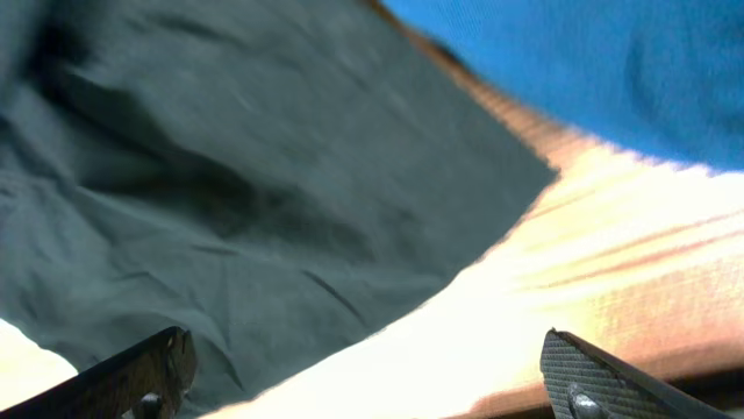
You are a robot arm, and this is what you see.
Looking at this photo, what's the depth of the dark fabric at [262, 180]? Say it as you would aloud. two hundred twenty-eight millimetres
State whether the dark fabric at [262, 180] appears left or right of the gripper. left
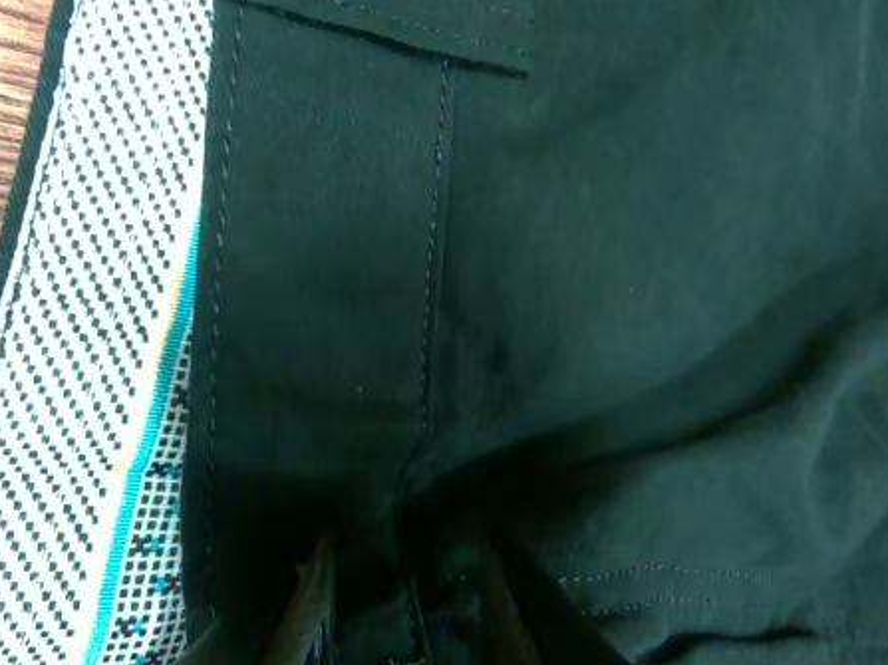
Looking at this photo, what's the depth of the dark fabric at [620, 302]? Say it as you would aloud. one hundred nineteen millimetres
State whether the dark fabric at [620, 302] appears left or right of the gripper. right
